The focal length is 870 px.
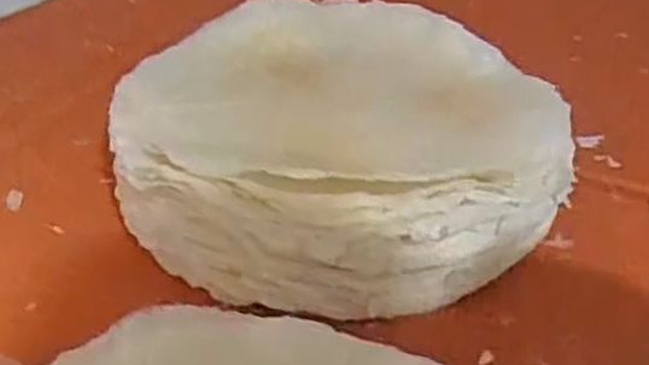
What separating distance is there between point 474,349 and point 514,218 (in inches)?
3.65

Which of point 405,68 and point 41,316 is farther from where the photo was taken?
point 405,68

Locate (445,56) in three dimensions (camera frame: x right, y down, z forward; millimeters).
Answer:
(99, -104, 709)

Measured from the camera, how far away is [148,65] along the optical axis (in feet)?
2.218

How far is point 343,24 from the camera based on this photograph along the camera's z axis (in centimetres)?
71.7

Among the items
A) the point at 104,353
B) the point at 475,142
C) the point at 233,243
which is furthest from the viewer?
the point at 475,142

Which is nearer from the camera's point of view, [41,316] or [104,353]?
[104,353]

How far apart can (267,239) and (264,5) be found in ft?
0.821

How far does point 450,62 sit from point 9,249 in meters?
0.370

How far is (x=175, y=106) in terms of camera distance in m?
0.655

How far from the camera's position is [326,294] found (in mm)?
587

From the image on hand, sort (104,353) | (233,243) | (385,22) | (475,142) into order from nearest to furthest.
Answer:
(104,353) → (233,243) → (475,142) → (385,22)

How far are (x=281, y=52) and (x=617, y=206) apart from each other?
299 mm

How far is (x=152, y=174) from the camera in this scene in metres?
0.583

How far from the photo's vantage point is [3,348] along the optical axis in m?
0.570

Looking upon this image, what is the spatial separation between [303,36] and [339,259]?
8.73 inches

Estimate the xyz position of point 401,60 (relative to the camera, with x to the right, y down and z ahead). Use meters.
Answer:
(0.062, -0.099, 0.701)

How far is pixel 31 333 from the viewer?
1.909 feet

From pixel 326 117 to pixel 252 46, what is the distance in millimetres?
93

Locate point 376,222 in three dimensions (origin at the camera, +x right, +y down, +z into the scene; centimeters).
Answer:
(3.4, 2.6, 56.1)

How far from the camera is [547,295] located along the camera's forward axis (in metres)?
0.617

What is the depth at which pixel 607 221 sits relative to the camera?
68.6cm

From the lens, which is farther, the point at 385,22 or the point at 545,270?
the point at 385,22
